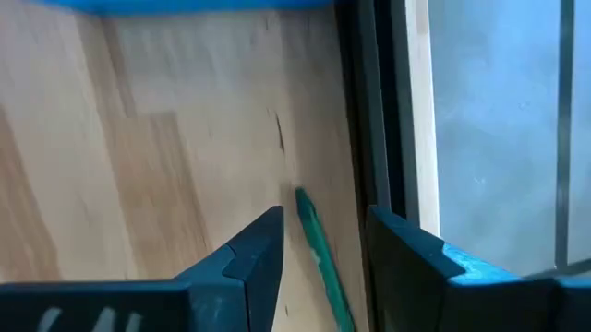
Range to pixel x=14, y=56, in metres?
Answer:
0.100 metres or so.
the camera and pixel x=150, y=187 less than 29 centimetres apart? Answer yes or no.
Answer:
Yes
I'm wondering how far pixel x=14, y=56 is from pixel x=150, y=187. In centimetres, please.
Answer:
I'd say 6.1 centimetres.
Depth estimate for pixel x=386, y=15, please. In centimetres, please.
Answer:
Around 11.3 centimetres.
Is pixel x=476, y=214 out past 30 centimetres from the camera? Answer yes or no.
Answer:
No
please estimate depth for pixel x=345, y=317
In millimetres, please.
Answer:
Looks like 145 millimetres.
